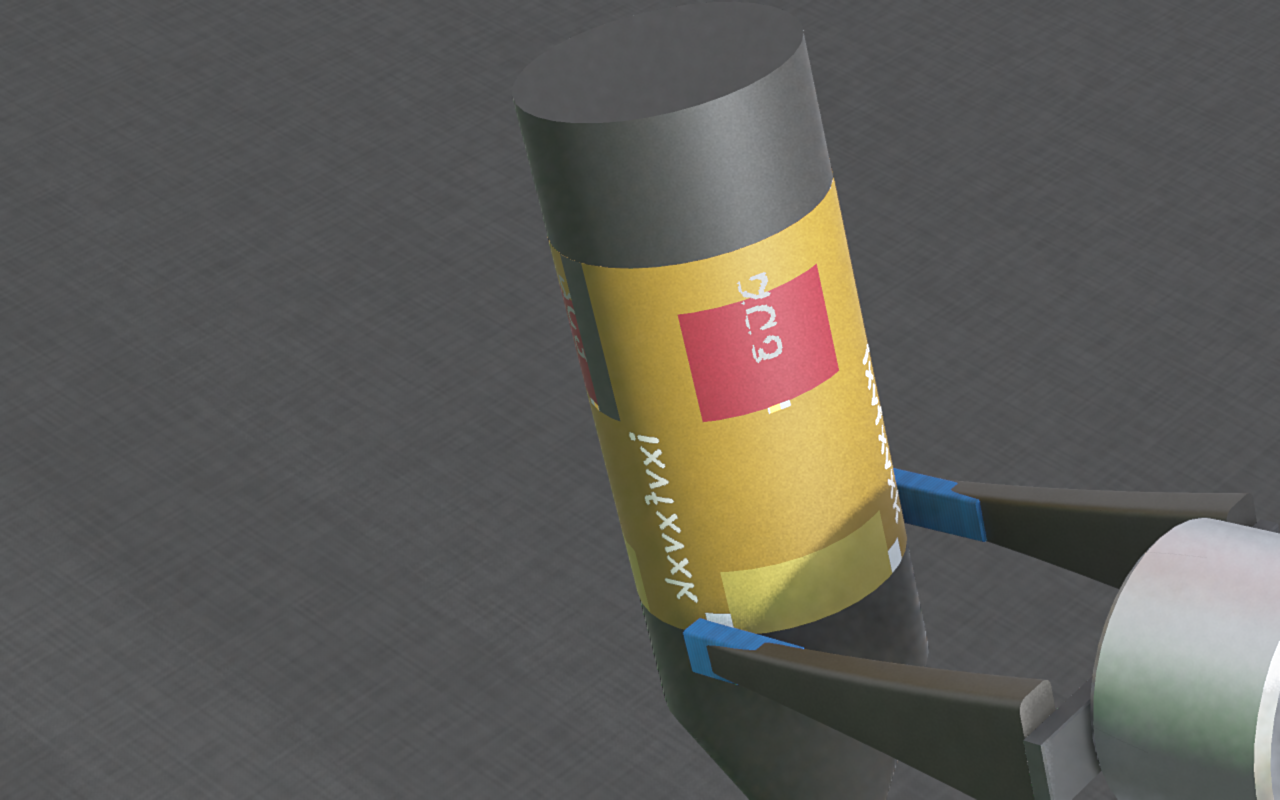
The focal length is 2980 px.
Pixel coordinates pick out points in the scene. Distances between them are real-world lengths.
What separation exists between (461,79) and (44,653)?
0.54m

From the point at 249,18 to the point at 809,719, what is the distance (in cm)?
106.4

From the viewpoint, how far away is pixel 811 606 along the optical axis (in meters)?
0.79

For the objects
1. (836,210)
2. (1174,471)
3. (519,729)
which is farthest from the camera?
(1174,471)

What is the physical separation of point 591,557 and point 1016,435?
241mm

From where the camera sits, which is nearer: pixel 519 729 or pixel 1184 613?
pixel 1184 613

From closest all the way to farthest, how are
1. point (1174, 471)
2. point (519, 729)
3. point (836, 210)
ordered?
point (836, 210) < point (519, 729) < point (1174, 471)

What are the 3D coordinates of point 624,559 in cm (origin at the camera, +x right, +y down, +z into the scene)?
(-0.7, 7.5, 139.5)

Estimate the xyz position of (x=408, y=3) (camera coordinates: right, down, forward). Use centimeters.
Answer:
(-14.1, -24.1, 181.0)

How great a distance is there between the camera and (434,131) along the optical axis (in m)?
1.69

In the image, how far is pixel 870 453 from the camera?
79.0cm

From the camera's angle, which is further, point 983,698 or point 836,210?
point 836,210

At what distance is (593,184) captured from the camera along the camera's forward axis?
73.9cm

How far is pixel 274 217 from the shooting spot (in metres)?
1.61

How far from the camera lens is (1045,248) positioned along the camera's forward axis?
163.6cm

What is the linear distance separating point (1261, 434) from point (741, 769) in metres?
0.75

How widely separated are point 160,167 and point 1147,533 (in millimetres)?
964

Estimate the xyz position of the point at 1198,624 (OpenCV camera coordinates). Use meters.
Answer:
(0.130, 0.052, 0.695)

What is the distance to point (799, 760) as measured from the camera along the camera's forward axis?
81.5 cm

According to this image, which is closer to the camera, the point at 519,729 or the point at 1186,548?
the point at 1186,548

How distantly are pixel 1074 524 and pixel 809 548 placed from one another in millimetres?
73

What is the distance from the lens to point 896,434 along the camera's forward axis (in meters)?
1.49

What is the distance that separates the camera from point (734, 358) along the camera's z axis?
75.5cm
